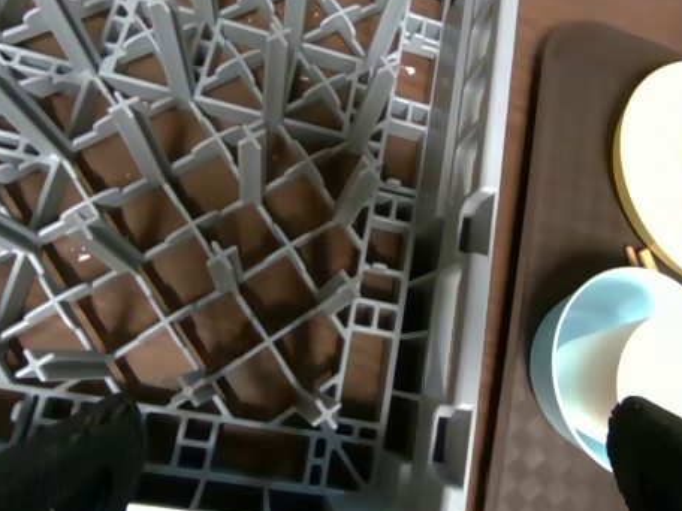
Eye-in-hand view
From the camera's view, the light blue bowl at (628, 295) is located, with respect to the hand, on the right.
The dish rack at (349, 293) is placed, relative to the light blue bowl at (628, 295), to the left in this shot.
